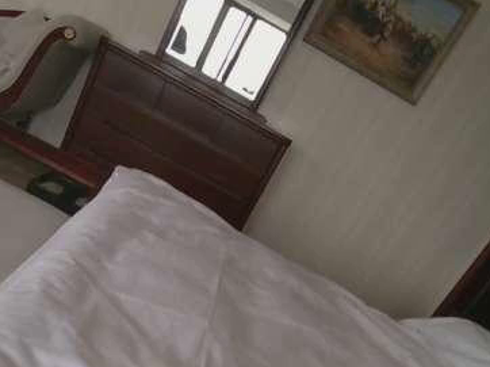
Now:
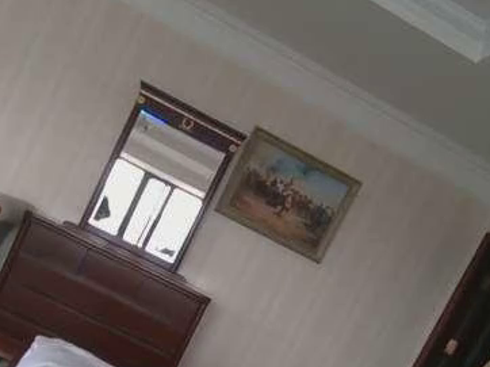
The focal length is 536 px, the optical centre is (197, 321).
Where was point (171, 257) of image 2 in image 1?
[251, 94]
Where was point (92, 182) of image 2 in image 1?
[169, 8]
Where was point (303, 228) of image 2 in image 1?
[401, 62]
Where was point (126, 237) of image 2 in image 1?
[205, 70]
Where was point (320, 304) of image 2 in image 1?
[409, 151]
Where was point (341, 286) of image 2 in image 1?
[436, 132]
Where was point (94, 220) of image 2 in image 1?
[171, 50]
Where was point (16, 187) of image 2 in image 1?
[90, 10]
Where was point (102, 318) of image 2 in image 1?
[178, 158]
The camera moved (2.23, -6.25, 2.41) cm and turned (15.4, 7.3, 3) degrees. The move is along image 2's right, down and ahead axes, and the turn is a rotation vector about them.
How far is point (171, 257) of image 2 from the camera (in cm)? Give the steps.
Match in image 1: (251, 94)
Lens distortion: small
With the camera's turn undone = (251, 94) rotated by (-15.4, -7.3, -3) degrees = (173, 250)
Disparity in y = 250 − 257 = -7 px, too small to triangulate
Estimated depth ≈ 350.3 cm
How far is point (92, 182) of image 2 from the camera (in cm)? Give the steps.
Match in image 1: (169, 8)
Lens distortion: small
With the camera's turn undone = (169, 8) rotated by (-15.4, -7.3, -3) degrees = (95, 179)
Disparity in x = 95 − 92 = 3 px, too small to triangulate
Estimated depth ≈ 343.5 cm
